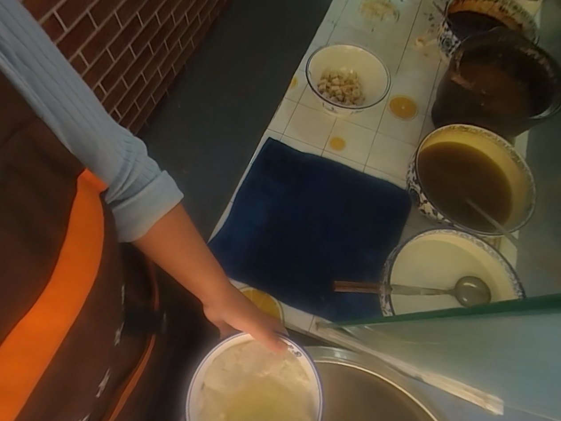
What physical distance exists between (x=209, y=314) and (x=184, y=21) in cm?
152.8

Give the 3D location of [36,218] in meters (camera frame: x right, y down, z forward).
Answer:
(-0.157, 0.005, 0.198)

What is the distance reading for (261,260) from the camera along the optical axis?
23.80 inches

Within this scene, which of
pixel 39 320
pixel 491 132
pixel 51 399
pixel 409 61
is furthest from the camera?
pixel 409 61

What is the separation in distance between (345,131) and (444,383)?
1.753ft

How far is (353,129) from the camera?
0.72m

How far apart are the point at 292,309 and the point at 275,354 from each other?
0.13m

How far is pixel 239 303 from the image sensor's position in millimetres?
437

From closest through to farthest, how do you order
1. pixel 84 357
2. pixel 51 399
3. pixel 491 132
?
pixel 51 399 < pixel 84 357 < pixel 491 132

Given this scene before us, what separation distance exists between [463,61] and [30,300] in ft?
2.77

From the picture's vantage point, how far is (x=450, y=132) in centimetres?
63.7

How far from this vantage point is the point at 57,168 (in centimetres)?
21.5

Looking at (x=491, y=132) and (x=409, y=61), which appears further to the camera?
(x=409, y=61)

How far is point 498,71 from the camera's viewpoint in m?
0.65

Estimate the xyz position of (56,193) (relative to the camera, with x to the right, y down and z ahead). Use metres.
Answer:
(-0.156, -0.012, 0.214)

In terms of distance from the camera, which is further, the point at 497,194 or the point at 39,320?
the point at 497,194

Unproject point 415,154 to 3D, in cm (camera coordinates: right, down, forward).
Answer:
(25.9, -10.7, 58.9)

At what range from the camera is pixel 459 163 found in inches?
25.19

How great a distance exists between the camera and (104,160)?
0.31 m

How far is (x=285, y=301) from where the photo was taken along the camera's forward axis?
0.57 m

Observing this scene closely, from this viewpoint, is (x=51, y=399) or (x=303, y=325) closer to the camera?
(x=51, y=399)

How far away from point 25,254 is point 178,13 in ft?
5.16

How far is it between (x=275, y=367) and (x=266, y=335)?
57 mm
